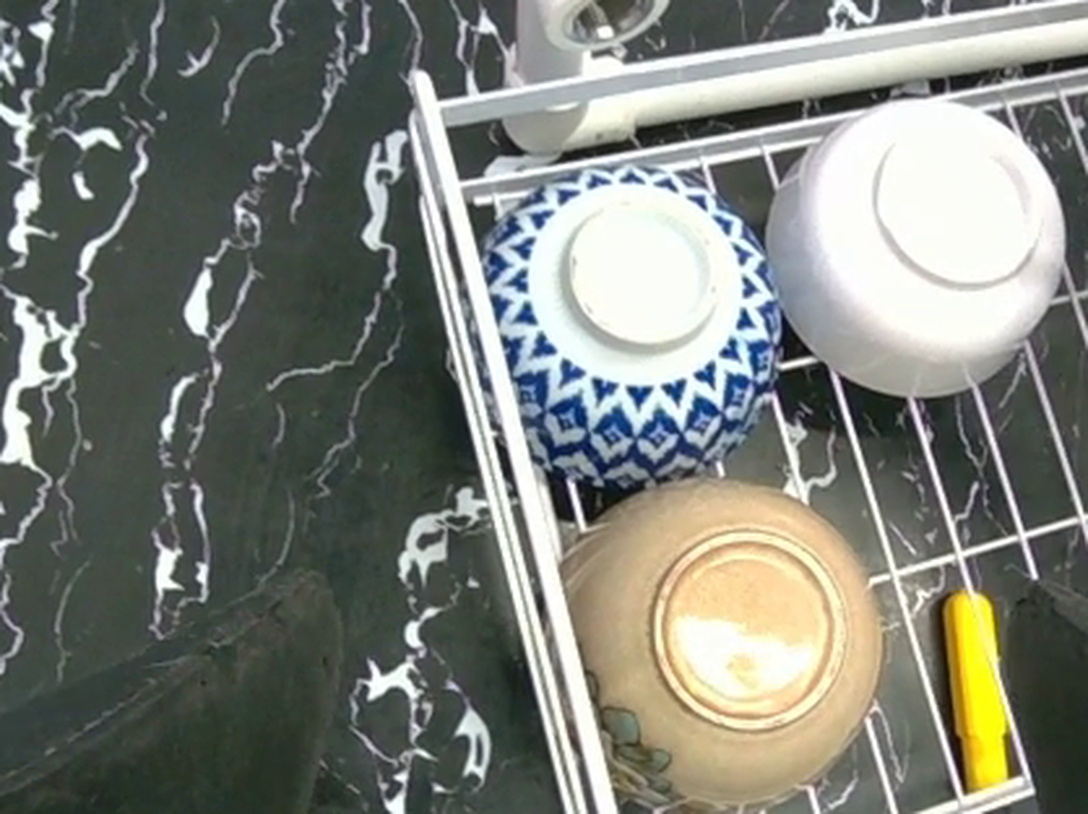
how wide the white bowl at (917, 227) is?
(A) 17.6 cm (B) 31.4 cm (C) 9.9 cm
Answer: C
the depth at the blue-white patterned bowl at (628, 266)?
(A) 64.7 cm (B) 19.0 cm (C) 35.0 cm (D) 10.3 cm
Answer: C
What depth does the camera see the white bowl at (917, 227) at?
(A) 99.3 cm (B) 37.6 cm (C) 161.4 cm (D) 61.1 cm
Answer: B
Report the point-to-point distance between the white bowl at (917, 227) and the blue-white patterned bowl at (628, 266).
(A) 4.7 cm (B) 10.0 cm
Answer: B
